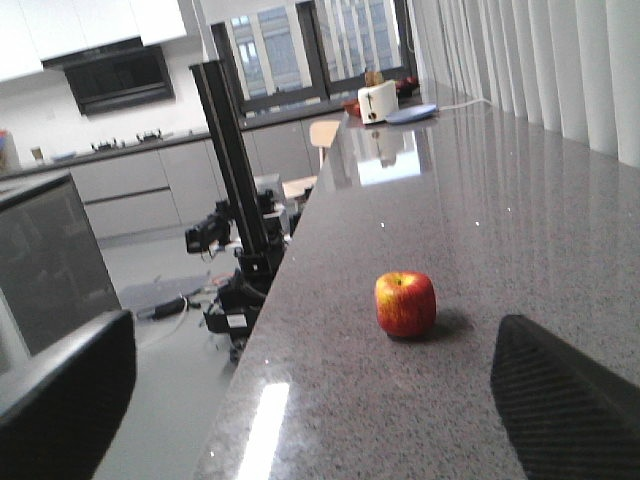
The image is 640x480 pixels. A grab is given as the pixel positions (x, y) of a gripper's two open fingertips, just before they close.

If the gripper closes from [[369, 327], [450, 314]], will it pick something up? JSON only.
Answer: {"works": false, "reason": "slips"}

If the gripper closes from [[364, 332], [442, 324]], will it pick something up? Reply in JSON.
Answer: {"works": false, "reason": "misses"}

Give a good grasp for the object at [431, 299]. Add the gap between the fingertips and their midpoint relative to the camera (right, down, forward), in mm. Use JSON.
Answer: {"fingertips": [[368, 311], [445, 299]], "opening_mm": 86, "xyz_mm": [98, 92, 550]}

